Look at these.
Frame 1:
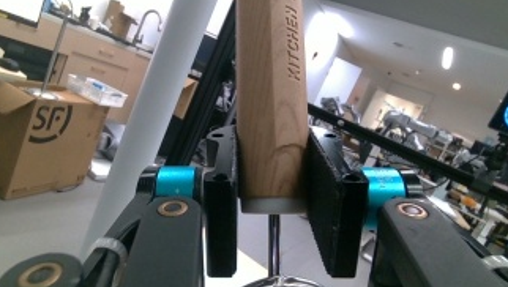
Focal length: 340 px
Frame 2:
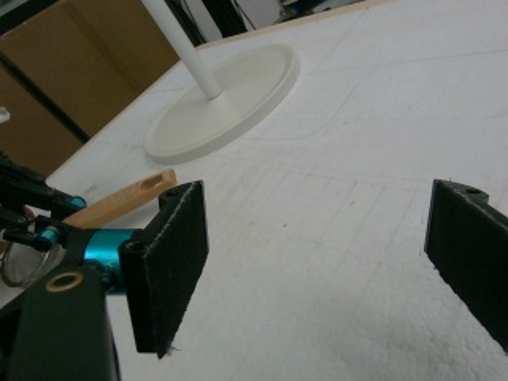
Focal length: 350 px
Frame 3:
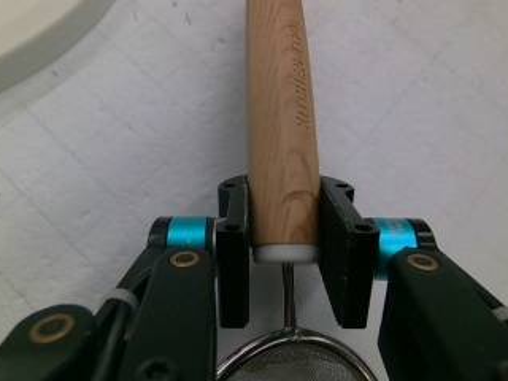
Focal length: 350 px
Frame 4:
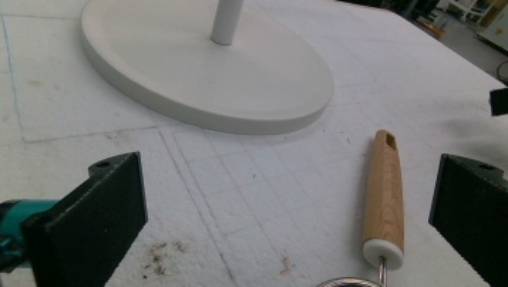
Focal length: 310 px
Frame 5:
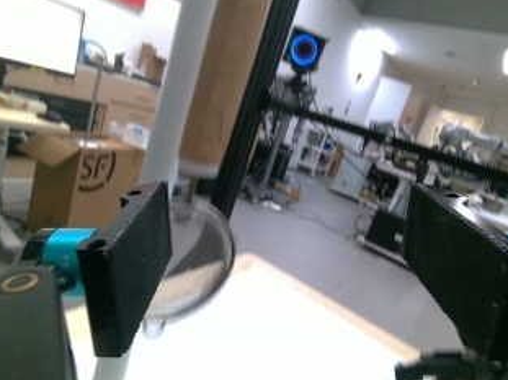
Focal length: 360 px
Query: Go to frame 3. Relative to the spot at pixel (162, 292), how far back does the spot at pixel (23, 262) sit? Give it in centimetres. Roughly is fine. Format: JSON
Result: {"estimate_cm": 4}
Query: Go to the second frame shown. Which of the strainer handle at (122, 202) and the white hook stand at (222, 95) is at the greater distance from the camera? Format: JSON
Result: {"estimate": "white hook stand"}
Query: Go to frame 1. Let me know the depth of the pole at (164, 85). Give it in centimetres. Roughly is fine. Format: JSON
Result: {"estimate_cm": 16}
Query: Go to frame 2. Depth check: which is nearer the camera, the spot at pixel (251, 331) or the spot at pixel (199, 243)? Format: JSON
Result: {"estimate": "spot at pixel (199, 243)"}
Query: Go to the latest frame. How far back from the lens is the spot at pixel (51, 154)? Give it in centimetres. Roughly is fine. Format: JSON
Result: {"estimate_cm": 159}
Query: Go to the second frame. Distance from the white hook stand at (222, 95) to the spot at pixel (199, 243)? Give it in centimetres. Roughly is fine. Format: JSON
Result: {"estimate_cm": 32}
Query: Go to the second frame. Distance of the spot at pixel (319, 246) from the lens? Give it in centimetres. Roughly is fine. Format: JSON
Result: {"estimate_cm": 19}
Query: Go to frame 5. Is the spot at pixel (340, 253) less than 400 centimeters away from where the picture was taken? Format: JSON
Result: {"estimate": true}
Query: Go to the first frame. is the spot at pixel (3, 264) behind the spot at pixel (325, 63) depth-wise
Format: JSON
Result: {"estimate": false}
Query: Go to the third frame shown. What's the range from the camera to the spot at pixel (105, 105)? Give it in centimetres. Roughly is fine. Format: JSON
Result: {"estimate_cm": 12}
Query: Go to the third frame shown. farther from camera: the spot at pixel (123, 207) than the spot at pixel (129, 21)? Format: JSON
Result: {"estimate": false}
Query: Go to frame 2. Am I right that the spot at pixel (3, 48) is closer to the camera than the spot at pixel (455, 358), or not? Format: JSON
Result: {"estimate": false}
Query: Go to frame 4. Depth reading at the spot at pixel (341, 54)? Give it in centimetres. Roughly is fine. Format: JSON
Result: {"estimate_cm": 37}
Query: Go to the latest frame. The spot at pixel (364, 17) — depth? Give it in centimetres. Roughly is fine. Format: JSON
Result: {"estimate_cm": 551}
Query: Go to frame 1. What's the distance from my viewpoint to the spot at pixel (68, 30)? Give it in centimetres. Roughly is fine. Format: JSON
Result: {"estimate_cm": 234}
